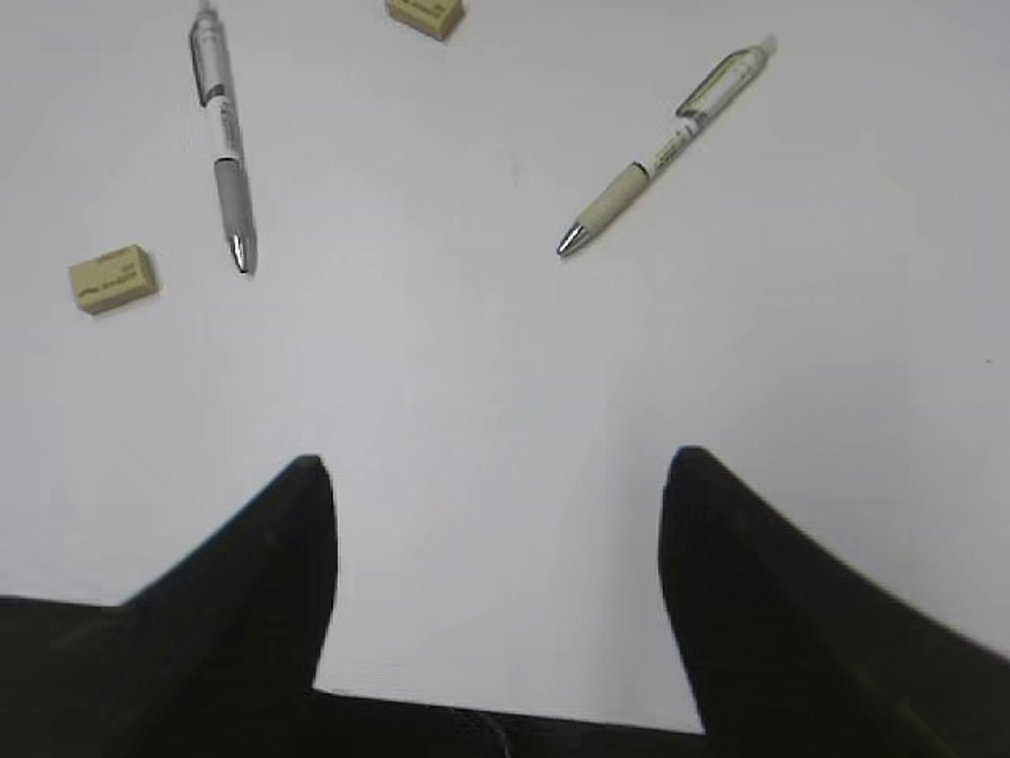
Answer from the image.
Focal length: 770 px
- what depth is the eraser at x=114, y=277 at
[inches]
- roughly 13.7 in
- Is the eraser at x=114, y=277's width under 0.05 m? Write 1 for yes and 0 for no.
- 1
